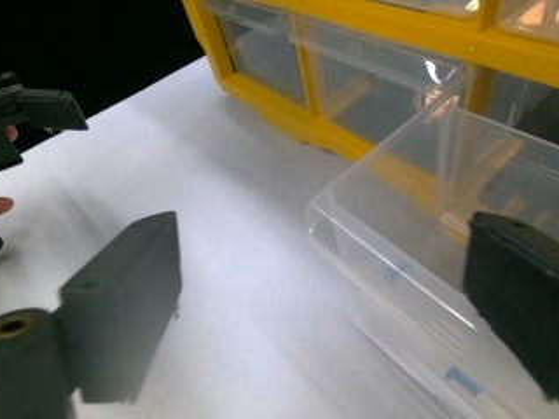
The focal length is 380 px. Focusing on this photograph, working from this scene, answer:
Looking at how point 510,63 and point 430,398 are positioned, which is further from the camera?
point 430,398

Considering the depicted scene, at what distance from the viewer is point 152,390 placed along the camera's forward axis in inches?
8.05

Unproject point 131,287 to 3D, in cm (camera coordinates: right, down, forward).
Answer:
(-2.6, 1.4, 6.9)

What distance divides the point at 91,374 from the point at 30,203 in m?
0.334

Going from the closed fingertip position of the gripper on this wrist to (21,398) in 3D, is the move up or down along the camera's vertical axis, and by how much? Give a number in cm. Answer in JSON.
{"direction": "down", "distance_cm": 1.8}

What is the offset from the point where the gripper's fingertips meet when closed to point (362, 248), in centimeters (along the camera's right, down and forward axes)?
(1.3, 0.5, 0.1)

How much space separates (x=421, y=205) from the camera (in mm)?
191

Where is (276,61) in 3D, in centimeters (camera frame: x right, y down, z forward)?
(-0.2, -11.3, 29.0)

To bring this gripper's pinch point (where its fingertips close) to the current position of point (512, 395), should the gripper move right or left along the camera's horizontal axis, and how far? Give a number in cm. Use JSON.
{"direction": "right", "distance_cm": 5.0}

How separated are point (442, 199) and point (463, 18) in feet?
0.282

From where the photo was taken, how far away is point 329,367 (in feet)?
0.630

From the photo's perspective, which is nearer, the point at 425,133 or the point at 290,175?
the point at 425,133

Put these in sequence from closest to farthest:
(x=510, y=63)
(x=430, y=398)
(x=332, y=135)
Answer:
1. (x=510, y=63)
2. (x=430, y=398)
3. (x=332, y=135)

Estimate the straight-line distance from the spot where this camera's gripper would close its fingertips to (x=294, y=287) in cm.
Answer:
12.1

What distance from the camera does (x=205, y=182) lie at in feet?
1.000

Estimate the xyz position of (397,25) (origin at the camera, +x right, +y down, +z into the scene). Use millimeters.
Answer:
(54, -84, 170)

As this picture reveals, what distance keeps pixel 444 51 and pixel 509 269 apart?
0.115 metres

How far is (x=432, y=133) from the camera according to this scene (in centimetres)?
15.8

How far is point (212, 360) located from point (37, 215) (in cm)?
21.7

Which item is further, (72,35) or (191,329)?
(72,35)

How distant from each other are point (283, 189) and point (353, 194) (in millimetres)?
142

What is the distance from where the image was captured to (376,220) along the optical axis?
16.9 cm

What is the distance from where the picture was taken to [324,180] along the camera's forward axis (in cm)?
27.9

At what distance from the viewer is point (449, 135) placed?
15.8 centimetres

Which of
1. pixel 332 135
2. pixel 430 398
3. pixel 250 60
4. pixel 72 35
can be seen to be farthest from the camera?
pixel 72 35

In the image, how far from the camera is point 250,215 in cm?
27.2

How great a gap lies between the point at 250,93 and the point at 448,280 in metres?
0.223
